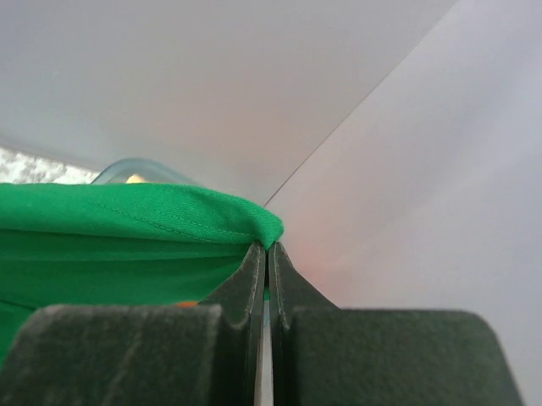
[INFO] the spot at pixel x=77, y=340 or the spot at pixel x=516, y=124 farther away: The spot at pixel x=516, y=124.
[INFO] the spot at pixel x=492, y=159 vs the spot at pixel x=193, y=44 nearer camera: The spot at pixel x=492, y=159.
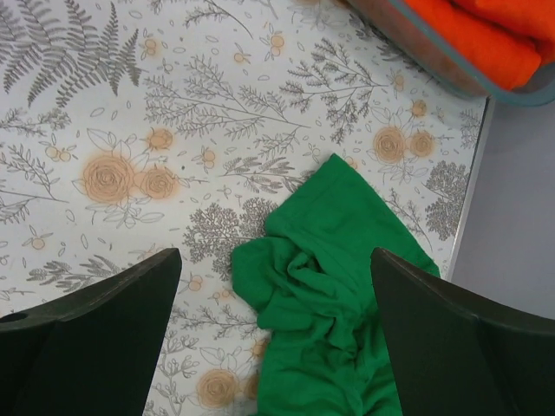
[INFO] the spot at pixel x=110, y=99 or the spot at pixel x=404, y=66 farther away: The spot at pixel x=404, y=66.
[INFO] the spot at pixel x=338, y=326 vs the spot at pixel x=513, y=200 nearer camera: The spot at pixel x=338, y=326.
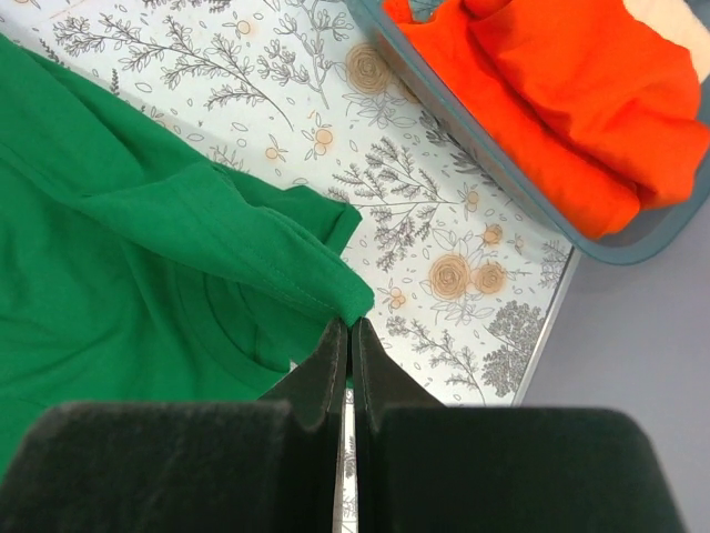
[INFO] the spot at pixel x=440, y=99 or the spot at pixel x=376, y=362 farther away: The spot at pixel x=440, y=99.
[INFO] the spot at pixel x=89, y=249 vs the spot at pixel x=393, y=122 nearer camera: The spot at pixel x=89, y=249.
